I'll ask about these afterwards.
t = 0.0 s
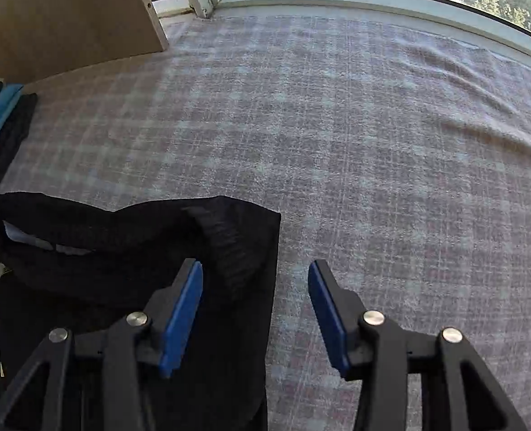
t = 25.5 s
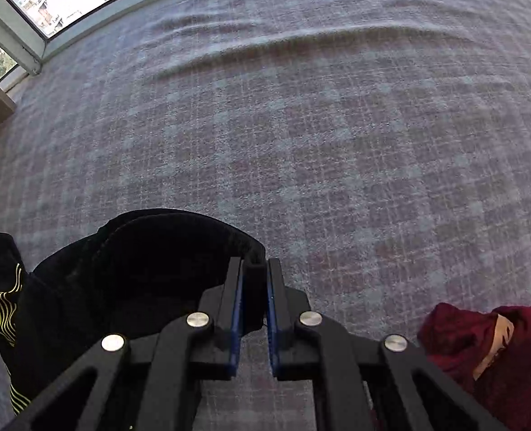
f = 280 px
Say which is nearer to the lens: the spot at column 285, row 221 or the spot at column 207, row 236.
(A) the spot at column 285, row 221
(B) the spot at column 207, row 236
B

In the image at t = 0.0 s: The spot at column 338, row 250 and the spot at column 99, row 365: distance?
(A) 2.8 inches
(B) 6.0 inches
B

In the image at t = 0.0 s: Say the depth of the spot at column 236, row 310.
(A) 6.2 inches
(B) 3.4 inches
A

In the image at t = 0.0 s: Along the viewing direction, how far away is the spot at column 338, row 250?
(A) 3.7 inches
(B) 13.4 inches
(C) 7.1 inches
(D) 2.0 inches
C

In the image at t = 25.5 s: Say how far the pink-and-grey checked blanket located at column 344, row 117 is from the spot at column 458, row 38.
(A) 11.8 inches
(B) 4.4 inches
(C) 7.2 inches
C

